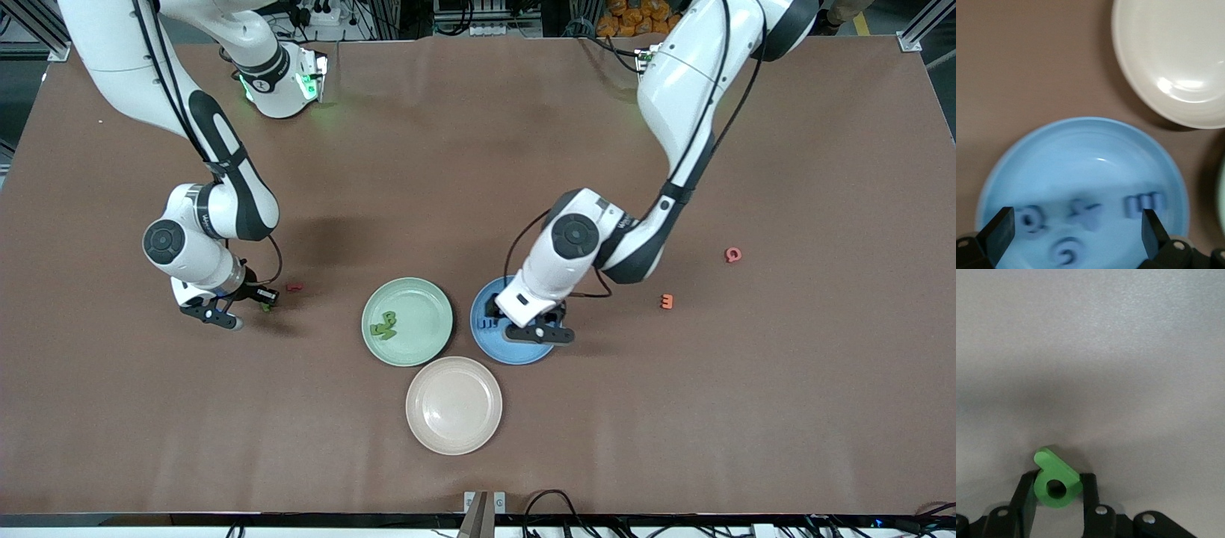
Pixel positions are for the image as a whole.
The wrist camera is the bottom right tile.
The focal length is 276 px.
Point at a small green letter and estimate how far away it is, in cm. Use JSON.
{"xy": [1057, 478], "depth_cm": 14.4}
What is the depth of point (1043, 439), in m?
0.152
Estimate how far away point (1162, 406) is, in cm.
14.9
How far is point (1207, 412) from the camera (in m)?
0.149
